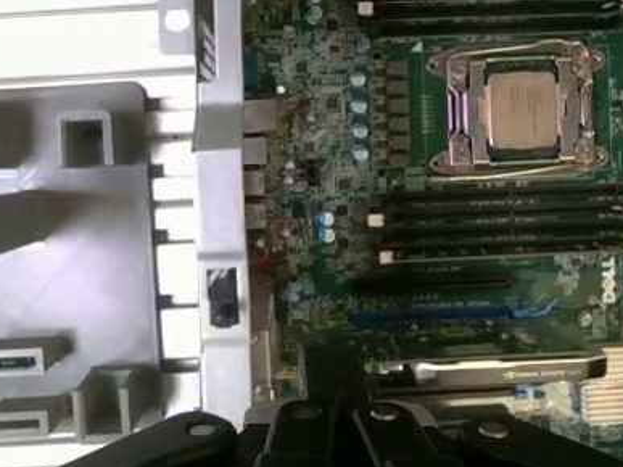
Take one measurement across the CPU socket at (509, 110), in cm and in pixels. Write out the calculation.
Real span ≈ 8.2 cm
Opposite edges: (448, 113), (593, 106)
Span in pixels = √((593 − 448)² + (113 − 106)²) = 145 px
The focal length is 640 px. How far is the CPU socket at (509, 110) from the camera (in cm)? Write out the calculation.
Distance from the camera = focal length × real span / span in pixels = 640 × 8.2 / 145 = 36.2 cm
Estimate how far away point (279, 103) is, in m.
0.361
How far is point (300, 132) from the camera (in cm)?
36.1
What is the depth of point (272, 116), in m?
0.334
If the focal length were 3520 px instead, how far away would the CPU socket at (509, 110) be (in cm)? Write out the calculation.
Distance from the camera = focal length × real span / span in pixels = 3520 × 8.2 / 145 = 199.1 cm
